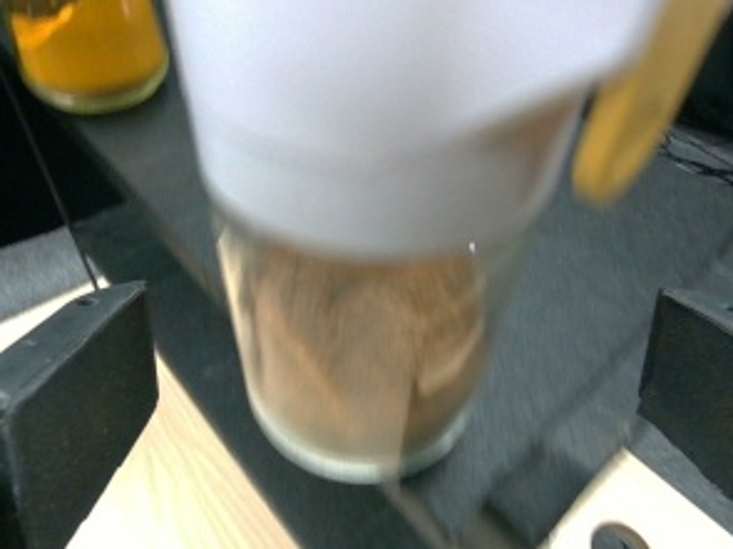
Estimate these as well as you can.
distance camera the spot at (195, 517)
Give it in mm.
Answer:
It's roughly 456 mm from the lens.
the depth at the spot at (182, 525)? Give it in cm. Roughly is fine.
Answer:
I'd estimate 45 cm.
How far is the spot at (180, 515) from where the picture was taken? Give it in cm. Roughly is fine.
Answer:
46 cm, roughly.
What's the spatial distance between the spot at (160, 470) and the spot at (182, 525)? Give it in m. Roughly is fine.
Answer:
Just about 0.06 m.
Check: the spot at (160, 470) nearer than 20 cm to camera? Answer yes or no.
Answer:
no
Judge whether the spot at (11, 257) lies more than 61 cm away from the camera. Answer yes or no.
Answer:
yes
